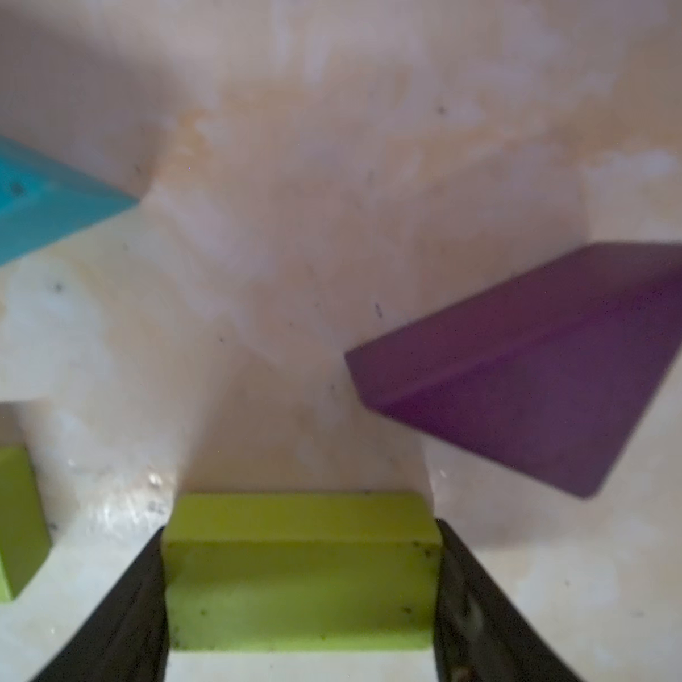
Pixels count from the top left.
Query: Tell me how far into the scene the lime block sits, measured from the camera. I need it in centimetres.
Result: Roughly 8.2 cm.
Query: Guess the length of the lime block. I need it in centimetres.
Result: I'd say 5.8 cm.
